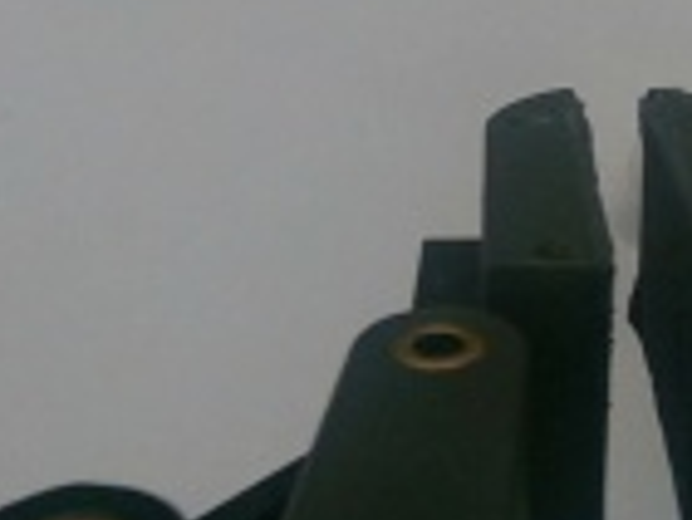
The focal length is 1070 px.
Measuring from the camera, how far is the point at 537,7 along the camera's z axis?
0.29 metres

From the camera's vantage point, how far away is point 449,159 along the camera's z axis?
26.0 centimetres

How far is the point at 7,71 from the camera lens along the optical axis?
12.07 inches

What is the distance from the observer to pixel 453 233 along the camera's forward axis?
0.803 feet

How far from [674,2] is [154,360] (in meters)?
0.16

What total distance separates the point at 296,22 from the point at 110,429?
0.413 ft

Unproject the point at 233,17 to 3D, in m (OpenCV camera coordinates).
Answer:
(-0.030, -0.068, 0.306)

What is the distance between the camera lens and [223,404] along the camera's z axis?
0.754 ft

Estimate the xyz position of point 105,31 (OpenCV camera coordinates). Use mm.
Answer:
(-65, -64, 311)

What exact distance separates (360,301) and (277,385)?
1.01 inches

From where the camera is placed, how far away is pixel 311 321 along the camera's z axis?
238mm

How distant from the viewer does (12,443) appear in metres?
0.23

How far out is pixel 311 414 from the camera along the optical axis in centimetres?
22.4

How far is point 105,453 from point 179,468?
16mm

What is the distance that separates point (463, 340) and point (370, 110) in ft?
0.67

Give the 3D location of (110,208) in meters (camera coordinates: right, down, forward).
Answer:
(-0.055, -0.013, 0.270)

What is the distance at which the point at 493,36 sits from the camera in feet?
0.93
